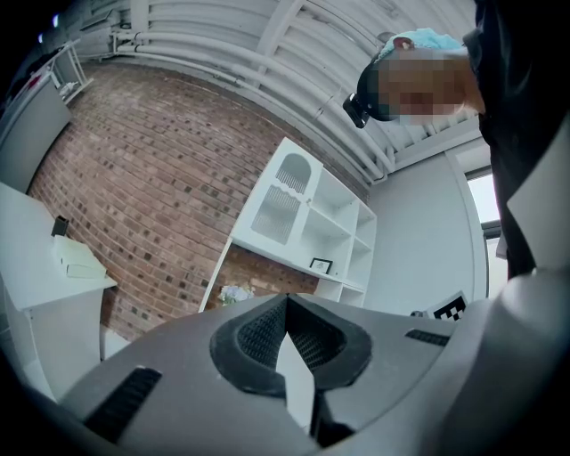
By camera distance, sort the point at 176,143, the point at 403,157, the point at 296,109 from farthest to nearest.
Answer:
the point at 403,157
the point at 296,109
the point at 176,143

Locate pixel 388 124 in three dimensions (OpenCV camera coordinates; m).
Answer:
(1.154, -1.141, 1.058)

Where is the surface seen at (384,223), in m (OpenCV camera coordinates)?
(1.099, -0.034, 1.298)

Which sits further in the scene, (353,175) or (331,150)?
(353,175)

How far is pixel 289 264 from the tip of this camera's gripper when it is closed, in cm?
59.2

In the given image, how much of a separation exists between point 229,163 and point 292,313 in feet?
3.283

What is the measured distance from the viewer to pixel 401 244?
1054 millimetres

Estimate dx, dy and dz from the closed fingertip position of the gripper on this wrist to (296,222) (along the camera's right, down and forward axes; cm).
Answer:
(4.4, -7.3, 53.8)

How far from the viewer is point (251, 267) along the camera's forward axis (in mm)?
820

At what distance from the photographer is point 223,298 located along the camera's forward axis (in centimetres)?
53.4

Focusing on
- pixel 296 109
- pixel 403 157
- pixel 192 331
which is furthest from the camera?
pixel 403 157

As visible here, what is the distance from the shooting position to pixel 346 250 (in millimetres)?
835

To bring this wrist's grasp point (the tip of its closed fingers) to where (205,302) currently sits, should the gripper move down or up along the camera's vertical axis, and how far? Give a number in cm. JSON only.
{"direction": "down", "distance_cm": 24.6}

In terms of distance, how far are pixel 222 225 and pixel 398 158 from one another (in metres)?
1.968

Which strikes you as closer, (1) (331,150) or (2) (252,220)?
(2) (252,220)

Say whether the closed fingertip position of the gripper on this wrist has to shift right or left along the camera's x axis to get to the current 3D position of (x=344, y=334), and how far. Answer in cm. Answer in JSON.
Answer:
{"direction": "right", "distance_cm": 2.2}

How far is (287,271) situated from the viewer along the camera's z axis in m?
0.929

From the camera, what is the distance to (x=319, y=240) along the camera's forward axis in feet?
3.331

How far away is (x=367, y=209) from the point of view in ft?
3.304

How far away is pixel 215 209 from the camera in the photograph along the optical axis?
30.54 inches

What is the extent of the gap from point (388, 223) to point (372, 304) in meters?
0.847

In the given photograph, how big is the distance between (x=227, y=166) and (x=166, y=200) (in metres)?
0.450

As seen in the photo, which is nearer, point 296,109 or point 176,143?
point 176,143

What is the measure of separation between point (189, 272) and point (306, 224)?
0.801m

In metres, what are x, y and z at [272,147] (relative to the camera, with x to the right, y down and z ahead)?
(-0.113, -0.671, 1.043)

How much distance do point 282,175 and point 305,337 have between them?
0.684m

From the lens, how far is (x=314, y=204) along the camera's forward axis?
41.21 inches
